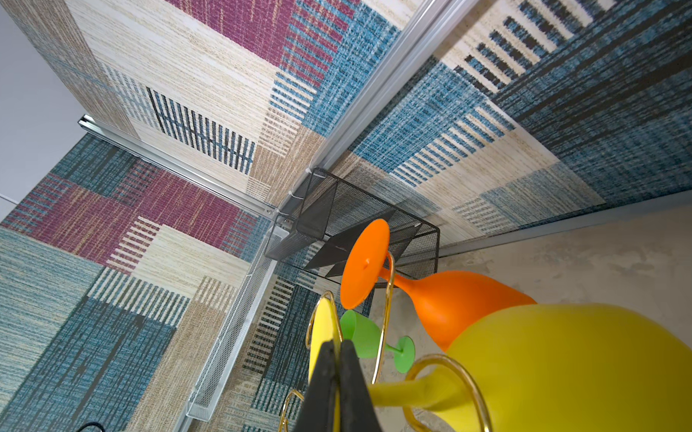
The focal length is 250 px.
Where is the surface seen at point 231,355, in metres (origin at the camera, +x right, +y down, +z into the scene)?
(-0.273, 0.310, 0.602)

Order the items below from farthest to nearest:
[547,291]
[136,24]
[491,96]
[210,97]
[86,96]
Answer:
1. [86,96]
2. [210,97]
3. [547,291]
4. [136,24]
5. [491,96]

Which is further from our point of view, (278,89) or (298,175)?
(298,175)

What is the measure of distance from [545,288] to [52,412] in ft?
3.185

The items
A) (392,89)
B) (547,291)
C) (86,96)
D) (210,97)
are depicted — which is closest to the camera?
(392,89)

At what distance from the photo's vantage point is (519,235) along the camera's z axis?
1.626 feet

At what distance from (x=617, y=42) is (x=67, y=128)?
1.020 meters

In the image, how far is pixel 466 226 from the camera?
1.859 ft

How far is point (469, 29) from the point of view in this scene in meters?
0.267

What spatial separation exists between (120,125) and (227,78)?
0.467m

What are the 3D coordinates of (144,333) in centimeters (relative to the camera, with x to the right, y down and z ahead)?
(-49.8, 27.0, 61.4)

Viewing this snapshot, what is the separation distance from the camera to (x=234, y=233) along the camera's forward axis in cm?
77.0

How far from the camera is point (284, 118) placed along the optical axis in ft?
1.455

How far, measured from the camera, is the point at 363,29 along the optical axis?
11.34 inches

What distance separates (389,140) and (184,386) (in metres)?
0.728

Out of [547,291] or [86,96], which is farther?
[86,96]

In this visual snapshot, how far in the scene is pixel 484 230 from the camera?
1.830ft

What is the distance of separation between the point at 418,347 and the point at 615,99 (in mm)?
512

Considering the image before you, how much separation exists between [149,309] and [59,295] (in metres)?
0.180

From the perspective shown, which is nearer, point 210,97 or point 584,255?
point 584,255

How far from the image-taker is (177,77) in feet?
1.375

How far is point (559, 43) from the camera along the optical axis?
258 millimetres

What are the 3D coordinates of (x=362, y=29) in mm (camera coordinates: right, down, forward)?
(18, -199, 288)
